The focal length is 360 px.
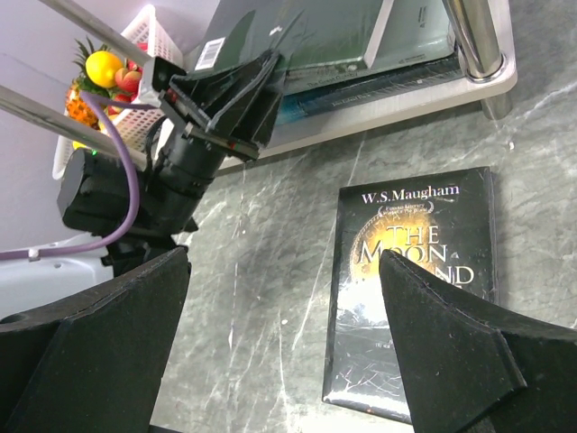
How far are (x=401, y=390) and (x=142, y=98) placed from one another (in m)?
0.37

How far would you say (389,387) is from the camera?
0.30 m

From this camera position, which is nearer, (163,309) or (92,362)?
(92,362)

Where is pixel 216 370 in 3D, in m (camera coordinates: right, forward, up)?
(-0.100, 0.447, -0.197)

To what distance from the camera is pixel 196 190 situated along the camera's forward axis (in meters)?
0.34

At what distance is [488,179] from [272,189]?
26.6cm

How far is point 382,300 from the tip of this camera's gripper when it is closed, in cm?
20.5

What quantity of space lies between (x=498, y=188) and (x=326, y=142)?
20.7 centimetres

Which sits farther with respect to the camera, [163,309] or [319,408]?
[319,408]

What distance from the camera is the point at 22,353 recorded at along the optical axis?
2.38 inches

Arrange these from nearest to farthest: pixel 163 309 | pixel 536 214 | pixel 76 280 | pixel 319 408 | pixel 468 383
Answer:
pixel 468 383 < pixel 163 309 < pixel 536 214 < pixel 76 280 < pixel 319 408

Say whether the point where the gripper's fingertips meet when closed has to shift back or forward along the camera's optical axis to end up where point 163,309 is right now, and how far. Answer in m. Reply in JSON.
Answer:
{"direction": "back", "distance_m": 0.028}

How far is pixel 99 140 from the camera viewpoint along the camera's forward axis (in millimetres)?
474

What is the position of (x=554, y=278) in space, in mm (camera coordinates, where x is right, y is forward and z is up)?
(199, 270, -49)

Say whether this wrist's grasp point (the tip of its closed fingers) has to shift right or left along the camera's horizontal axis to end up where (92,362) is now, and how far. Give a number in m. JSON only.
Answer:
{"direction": "left", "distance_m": 0.041}

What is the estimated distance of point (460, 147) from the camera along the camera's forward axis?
345mm

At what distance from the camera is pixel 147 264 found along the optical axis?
0.12 metres

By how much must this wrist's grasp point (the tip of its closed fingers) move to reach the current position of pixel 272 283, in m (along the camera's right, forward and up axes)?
(-0.023, 0.285, -0.066)

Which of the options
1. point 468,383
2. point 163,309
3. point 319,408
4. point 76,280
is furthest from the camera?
point 319,408

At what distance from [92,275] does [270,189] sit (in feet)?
0.79

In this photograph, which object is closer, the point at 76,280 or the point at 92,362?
the point at 92,362

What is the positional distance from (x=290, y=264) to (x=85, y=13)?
41.5 centimetres

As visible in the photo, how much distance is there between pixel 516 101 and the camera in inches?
12.84

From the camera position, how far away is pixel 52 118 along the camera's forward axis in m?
0.43

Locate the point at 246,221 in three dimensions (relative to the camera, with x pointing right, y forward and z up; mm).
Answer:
(-68, 495, -10)

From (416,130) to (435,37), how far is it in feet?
0.41

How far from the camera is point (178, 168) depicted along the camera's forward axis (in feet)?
1.06
